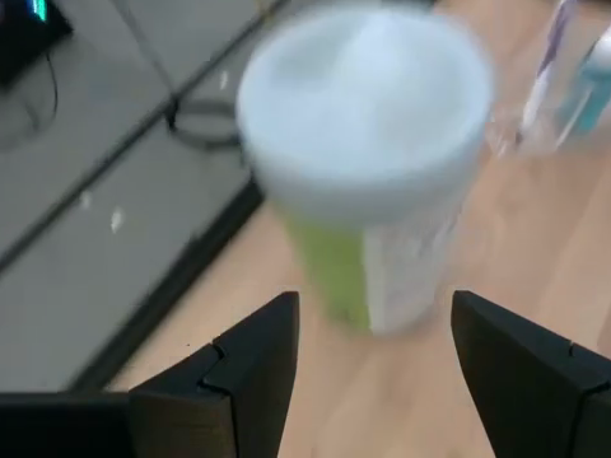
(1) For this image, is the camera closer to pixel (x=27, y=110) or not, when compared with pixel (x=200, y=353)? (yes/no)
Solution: no
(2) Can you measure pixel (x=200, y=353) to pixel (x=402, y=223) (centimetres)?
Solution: I get 10.9 centimetres.
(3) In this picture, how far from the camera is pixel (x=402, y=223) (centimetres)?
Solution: I'd say 16.2 centimetres.
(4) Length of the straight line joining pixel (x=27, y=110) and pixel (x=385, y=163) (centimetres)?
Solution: About 214.2 centimetres.
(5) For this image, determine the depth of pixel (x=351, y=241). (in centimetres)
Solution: 17.7 centimetres, roughly.
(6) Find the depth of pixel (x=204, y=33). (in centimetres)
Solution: Estimated at 191.6 centimetres.
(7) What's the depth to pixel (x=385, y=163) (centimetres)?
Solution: About 14.5 centimetres from the camera.
